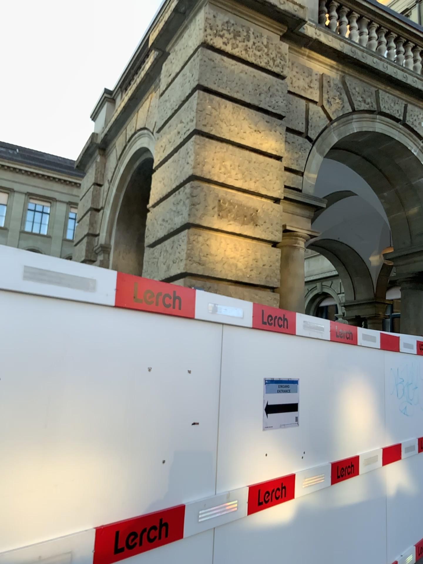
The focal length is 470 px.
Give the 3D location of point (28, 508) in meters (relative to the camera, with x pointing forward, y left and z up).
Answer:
(1.62, 0.62, -0.80)

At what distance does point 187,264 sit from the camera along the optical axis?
4691mm

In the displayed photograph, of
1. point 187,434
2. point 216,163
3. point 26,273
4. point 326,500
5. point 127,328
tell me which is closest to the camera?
point 26,273

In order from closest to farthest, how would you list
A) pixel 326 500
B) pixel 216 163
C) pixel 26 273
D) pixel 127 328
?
pixel 26 273 → pixel 127 328 → pixel 326 500 → pixel 216 163

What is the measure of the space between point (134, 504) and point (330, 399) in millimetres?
1840

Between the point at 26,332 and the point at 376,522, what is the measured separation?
136 inches

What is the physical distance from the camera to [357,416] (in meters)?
3.70

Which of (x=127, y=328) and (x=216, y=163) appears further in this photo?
(x=216, y=163)

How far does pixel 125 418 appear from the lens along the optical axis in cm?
197

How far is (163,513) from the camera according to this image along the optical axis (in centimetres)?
207

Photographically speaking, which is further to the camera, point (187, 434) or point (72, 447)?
point (187, 434)

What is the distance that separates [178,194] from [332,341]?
2357mm

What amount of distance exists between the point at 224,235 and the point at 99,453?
3.27m

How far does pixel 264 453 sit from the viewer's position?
2.71 meters

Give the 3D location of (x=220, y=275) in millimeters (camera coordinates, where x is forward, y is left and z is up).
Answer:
(4781, -98, 5)

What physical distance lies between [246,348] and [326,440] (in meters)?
1.15

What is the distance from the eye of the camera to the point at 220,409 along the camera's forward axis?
2.45 m

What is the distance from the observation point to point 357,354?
3.78 meters

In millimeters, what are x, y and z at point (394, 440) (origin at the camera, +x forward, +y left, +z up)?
(4293, -1665, -1492)

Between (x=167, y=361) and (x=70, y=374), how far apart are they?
52cm

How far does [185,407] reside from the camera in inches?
88.7

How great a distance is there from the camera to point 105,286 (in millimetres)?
1939
